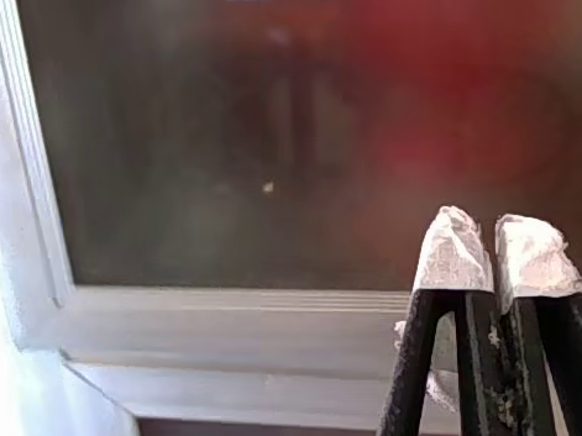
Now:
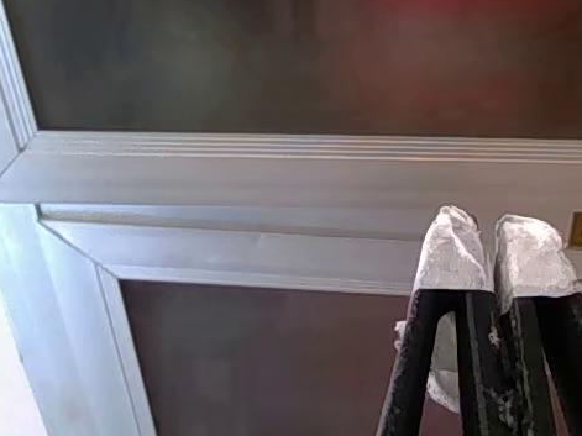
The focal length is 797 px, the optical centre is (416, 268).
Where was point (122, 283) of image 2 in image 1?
[138, 420]
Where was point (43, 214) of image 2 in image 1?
[70, 357]
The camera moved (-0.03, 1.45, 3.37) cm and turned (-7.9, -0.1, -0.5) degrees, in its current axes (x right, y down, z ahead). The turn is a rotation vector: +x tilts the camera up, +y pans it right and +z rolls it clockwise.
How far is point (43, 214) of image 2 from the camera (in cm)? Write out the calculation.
Same point in image 1: (70, 357)
Lens distortion: small
With the camera's turn undone = (70, 357) rotated by (7.9, 0.1, 0.5) degrees = (73, 244)
Parallax in x = 73 - 43 = 30 px
Pixels from centre = 73 - 416 = -343 px
Depth = (focal length * move right - pixels from centre * move ahead) / parallax = (797 * (-0.03) - (-343) * 3.37) / 30 = (-23.91 - (-1155.91)) / 30 = 1132 / 30 = 37.7 cm
